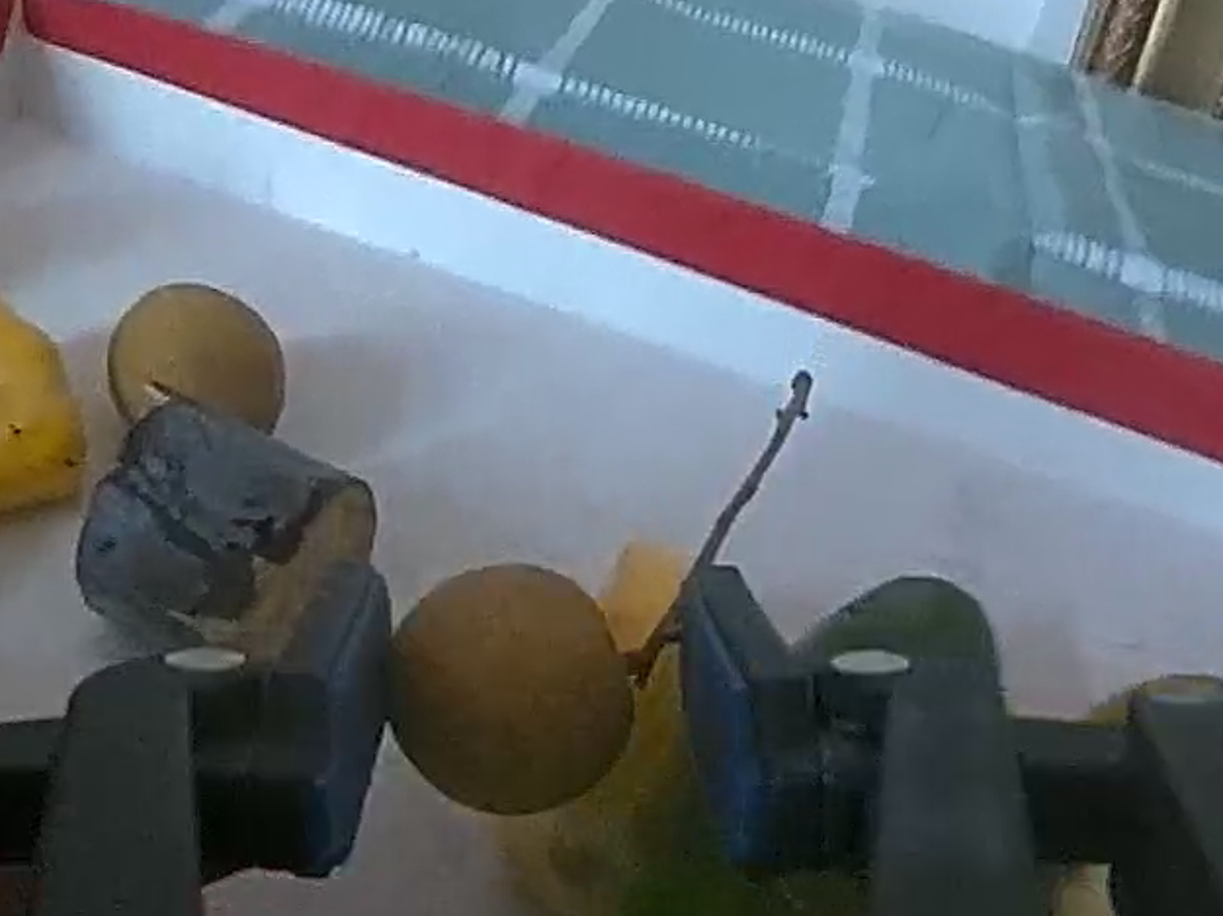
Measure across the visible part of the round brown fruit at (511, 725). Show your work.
Actual span ~ 2.4 cm
Edges: (511, 565), (511, 815)
Apparent span = 815 - 565 = 250 px
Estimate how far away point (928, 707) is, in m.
0.089
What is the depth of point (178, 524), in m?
0.180
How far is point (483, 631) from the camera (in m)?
0.128
